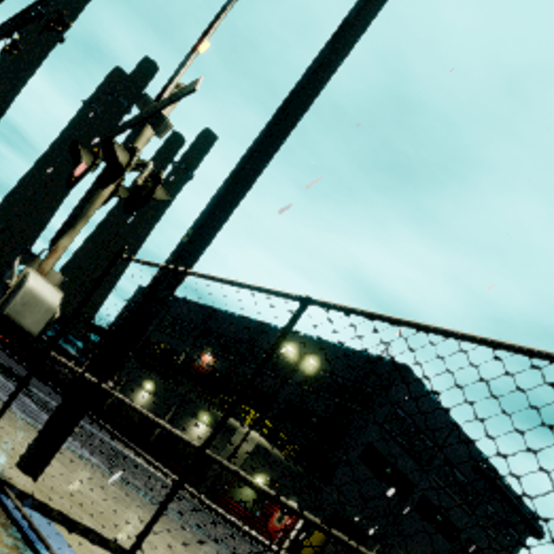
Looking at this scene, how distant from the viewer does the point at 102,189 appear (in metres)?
8.93

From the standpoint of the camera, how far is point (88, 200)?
374 inches

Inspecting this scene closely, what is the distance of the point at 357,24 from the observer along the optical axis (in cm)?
685

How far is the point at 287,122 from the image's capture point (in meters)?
6.50

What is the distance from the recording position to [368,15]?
6.92 metres

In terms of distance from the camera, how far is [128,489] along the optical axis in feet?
34.2

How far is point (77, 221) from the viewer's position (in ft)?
30.7

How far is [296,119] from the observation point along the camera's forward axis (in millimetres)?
6557

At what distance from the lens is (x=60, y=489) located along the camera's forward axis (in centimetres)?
583
